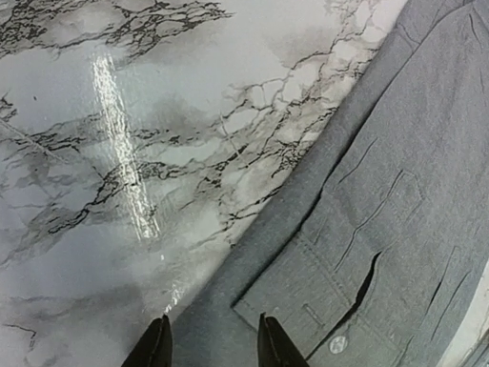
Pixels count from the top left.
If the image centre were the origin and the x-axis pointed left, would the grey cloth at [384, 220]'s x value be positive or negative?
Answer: negative
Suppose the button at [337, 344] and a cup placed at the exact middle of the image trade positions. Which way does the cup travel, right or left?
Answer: right
